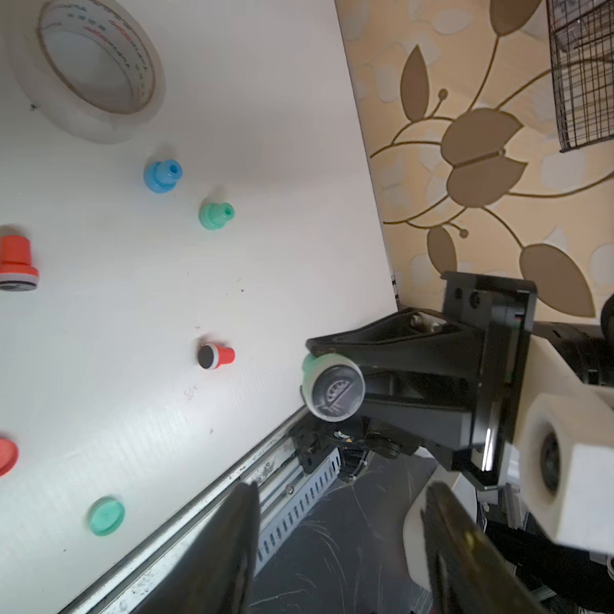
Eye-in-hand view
- How far ahead of the fingertips is the tape roll, measured along the gripper's pointing direction?
- About 29.6 cm.
- How far is the tape roll laterally from where the fingertips are?
- 22.5 cm left or so.
- What's the gripper-frame vertical offset between the gripper's line and the tape roll?
- Estimate: 12.8 cm up.
